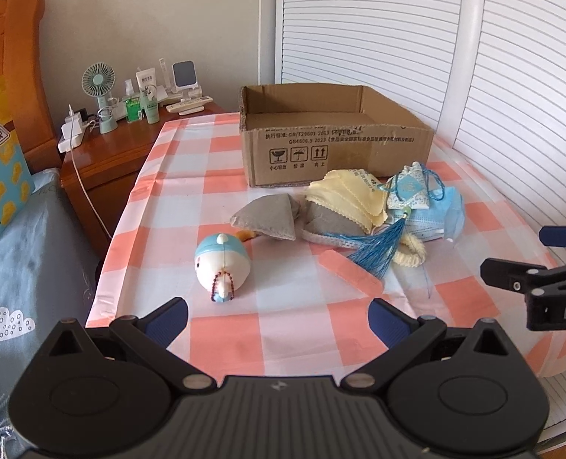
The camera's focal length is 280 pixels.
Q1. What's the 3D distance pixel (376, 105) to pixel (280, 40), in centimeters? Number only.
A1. 68.2

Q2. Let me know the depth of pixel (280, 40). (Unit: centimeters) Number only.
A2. 89.0

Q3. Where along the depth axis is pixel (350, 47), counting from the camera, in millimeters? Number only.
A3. 651

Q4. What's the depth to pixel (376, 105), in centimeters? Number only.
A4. 45.9

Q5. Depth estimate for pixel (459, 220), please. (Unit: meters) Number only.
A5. 0.214

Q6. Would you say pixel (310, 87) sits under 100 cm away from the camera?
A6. Yes

